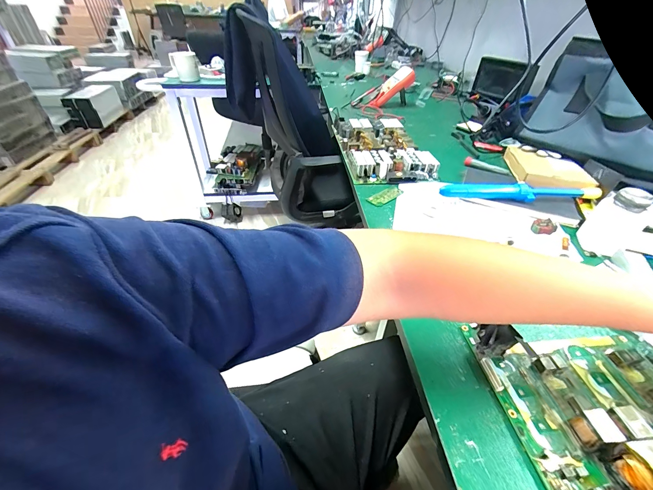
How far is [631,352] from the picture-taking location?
12.86 inches

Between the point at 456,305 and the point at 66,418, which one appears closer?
the point at 66,418

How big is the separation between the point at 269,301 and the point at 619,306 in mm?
279

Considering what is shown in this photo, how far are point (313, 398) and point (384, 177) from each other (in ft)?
1.51

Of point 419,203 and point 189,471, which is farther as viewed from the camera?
point 419,203

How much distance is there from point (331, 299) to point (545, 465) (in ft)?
0.79

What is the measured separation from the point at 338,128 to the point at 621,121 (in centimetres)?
63.4

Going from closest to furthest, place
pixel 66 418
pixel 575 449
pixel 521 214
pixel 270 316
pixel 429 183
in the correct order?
1. pixel 66 418
2. pixel 270 316
3. pixel 575 449
4. pixel 521 214
5. pixel 429 183

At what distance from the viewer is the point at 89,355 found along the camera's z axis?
0.14 meters

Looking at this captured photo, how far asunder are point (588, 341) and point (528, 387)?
0.12 meters

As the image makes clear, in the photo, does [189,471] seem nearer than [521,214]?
Yes

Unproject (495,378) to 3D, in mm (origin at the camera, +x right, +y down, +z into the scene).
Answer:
(177, 140, 304)

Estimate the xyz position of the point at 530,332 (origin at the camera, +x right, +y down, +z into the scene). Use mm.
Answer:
(253, 108, 359)

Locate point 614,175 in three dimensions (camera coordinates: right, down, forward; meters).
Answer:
(0.570, -0.138, 0.574)

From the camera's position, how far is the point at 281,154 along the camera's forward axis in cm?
141.2

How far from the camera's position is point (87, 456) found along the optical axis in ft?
0.47

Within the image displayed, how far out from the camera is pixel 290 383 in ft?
1.67

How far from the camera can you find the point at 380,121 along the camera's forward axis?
0.87m

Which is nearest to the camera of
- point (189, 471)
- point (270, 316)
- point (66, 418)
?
point (66, 418)

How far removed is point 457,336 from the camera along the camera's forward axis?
1.143 ft

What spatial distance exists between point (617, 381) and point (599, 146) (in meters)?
0.56

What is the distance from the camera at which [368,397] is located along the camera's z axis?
0.49 metres

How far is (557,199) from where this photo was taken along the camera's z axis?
23.07 inches
